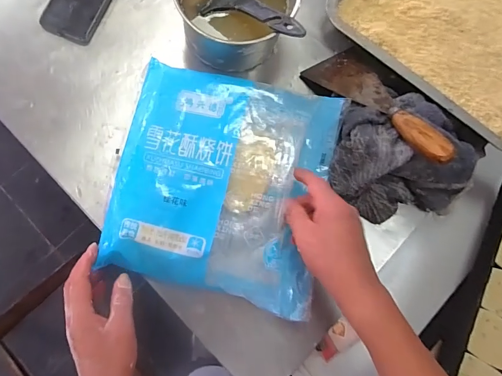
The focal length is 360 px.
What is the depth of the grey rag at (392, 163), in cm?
46.2
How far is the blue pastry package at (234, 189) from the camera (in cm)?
46.3
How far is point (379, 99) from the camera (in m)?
0.46
